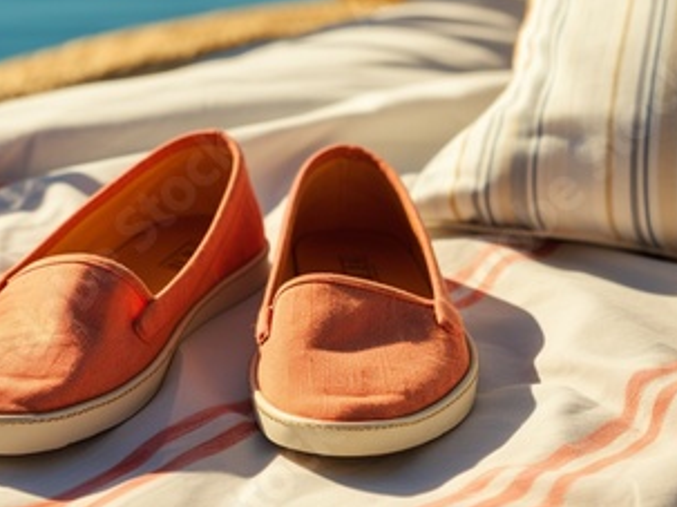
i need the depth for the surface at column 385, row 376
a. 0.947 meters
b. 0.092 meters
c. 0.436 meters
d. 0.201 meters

a.

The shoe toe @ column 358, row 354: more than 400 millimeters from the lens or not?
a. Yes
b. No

a.

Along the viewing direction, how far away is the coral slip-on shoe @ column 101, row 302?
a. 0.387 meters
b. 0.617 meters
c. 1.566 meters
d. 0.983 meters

d.

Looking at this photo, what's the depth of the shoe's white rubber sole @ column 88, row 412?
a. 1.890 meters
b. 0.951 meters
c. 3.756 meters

b.

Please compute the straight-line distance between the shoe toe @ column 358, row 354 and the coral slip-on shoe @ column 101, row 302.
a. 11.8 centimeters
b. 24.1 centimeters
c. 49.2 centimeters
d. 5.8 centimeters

a.

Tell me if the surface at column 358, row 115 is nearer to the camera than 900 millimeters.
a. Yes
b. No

b.

